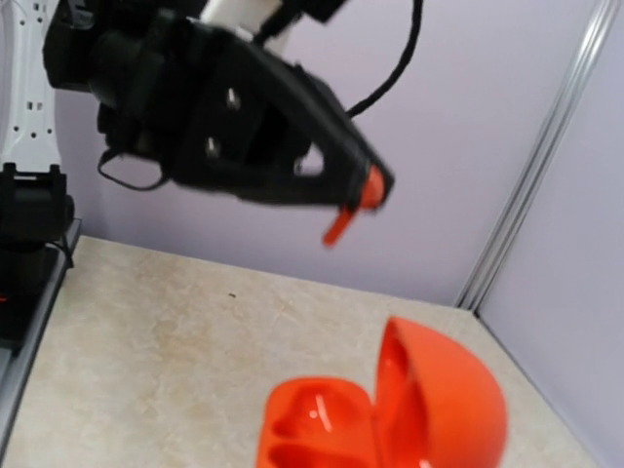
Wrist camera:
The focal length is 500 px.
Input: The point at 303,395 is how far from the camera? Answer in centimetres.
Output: It's 9 cm away.
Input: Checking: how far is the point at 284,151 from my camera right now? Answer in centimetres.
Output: It's roughly 22 cm from the lens.
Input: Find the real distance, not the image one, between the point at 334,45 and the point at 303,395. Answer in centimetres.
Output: Best guess: 69 cm.
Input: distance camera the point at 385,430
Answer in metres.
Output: I'd say 0.07 m.
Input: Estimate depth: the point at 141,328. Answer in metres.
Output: Estimated at 0.55 m.
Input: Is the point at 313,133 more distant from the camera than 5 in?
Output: Yes.
